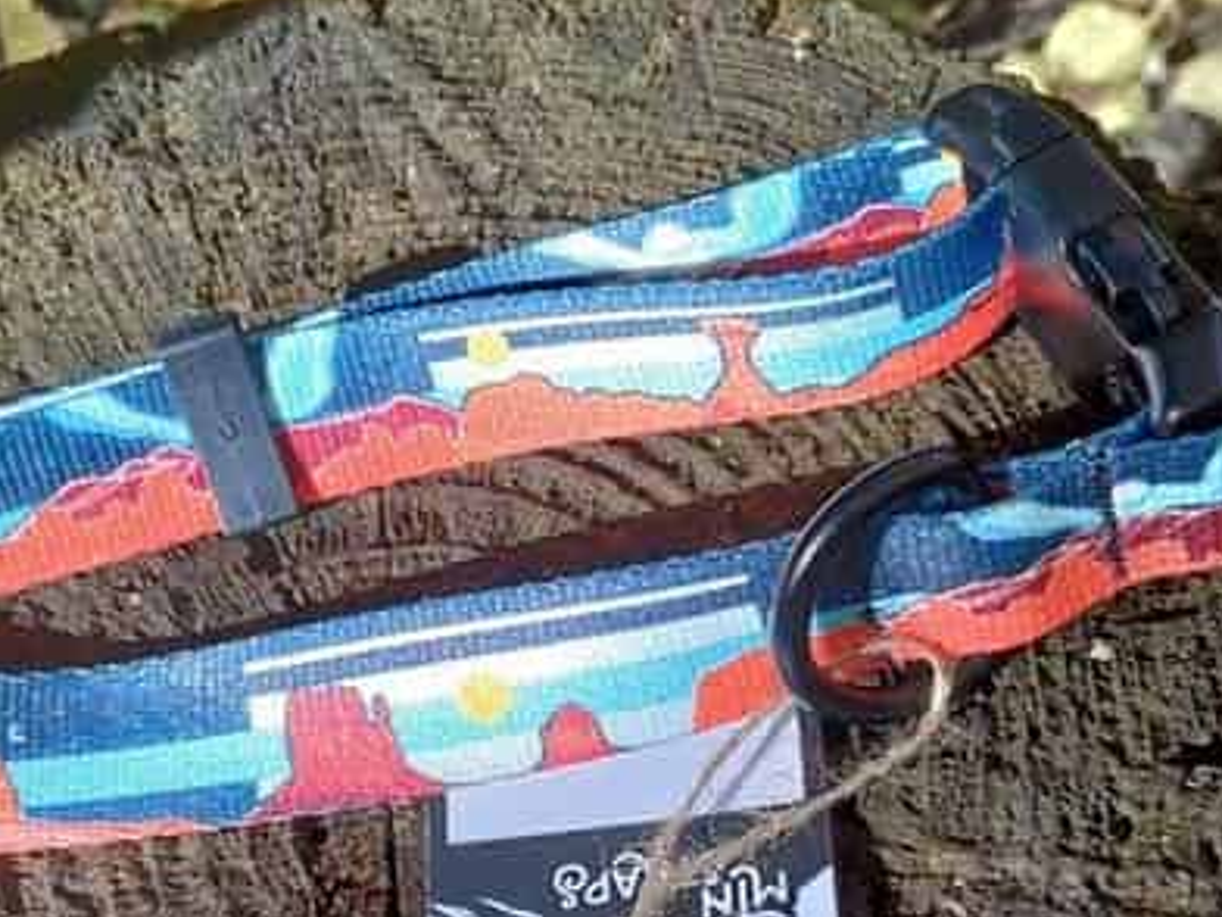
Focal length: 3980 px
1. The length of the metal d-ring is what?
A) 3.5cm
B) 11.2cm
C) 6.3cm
A
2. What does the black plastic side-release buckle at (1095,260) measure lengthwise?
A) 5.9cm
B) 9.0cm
A
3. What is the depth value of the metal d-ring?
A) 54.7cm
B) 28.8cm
A
